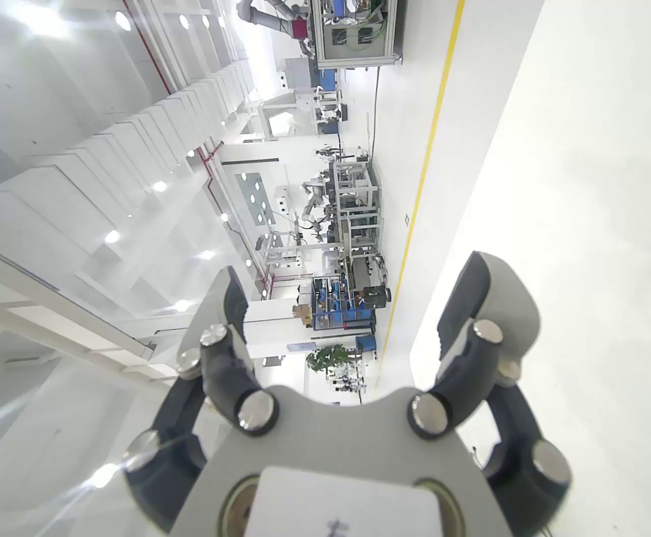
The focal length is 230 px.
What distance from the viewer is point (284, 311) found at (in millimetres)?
6019

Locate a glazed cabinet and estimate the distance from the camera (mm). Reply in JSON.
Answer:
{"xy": [355, 30], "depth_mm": 2409}

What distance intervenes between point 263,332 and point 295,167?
4.453 m

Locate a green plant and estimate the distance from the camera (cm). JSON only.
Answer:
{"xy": [330, 358], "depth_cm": 557.7}

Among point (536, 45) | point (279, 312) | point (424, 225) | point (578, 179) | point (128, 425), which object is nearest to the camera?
point (578, 179)

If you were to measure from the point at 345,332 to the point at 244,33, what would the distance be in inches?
289.68

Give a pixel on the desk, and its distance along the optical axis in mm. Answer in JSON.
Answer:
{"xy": [585, 178], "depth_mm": 189}

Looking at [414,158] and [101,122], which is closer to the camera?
[414,158]

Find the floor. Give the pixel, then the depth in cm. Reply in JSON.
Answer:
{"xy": [457, 152], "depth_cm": 151.3}

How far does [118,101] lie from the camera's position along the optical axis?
3343 mm

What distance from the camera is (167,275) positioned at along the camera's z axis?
3942 millimetres

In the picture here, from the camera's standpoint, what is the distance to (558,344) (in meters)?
0.230

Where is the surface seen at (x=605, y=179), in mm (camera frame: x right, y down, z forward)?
(205, -57, 178)

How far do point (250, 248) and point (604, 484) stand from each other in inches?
279.33

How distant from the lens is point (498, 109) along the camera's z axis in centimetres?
114.2

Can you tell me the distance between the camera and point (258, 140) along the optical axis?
5.829m

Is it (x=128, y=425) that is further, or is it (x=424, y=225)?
(x=128, y=425)

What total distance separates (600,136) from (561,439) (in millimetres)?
296

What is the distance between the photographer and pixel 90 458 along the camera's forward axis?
3.142m

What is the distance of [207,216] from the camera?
4.929m

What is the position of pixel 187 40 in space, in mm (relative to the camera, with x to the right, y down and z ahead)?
(-2965, -3958, 4264)
